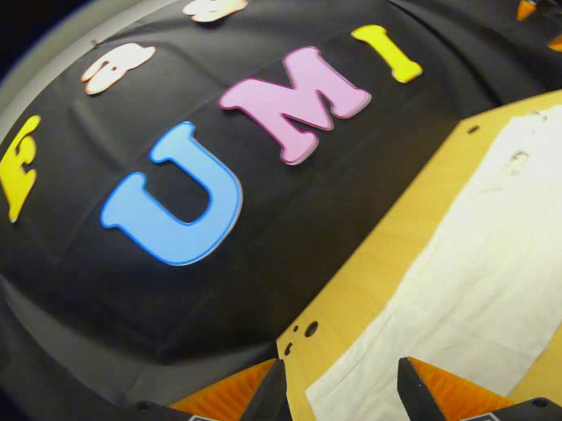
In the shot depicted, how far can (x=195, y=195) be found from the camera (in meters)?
0.58

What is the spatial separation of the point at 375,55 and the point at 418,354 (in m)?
0.92

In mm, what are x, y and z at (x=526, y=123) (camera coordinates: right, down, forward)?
(643, -319, 449)

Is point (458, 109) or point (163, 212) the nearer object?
point (163, 212)

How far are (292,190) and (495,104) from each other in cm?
97.5

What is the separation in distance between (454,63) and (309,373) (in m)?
1.30

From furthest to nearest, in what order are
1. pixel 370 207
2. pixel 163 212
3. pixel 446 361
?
pixel 370 207 → pixel 163 212 → pixel 446 361

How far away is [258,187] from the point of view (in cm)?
62.5

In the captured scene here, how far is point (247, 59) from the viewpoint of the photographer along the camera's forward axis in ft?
2.01

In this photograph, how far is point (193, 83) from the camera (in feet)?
1.93

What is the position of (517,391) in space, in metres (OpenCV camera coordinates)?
(0.224, 0.201, 0.113)

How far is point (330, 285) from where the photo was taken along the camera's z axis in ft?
2.45

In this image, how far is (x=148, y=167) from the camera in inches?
21.84

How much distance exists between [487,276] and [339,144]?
1.718 ft

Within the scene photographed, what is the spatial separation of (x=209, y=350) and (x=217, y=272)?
0.894 feet

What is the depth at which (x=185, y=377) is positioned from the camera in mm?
562

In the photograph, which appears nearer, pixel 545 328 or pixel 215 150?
pixel 545 328

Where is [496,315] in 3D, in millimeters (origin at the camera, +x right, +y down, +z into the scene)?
(262, 143, 215)

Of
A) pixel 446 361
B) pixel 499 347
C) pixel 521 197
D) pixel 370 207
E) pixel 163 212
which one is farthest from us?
pixel 370 207

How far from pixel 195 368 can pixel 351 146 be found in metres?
0.83

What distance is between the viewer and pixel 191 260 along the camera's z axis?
1.896 feet

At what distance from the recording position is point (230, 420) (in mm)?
66
